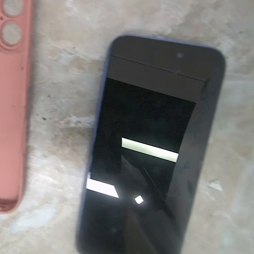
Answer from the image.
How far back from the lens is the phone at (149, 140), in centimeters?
Approximately 16.4cm.

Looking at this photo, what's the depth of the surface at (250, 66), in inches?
Approximately 6.8in.

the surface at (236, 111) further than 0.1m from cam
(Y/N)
Y.

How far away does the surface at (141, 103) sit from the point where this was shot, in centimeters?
Approximately 15.6cm.

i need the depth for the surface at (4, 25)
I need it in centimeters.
Approximately 13.2cm.

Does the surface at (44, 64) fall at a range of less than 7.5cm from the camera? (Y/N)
N.

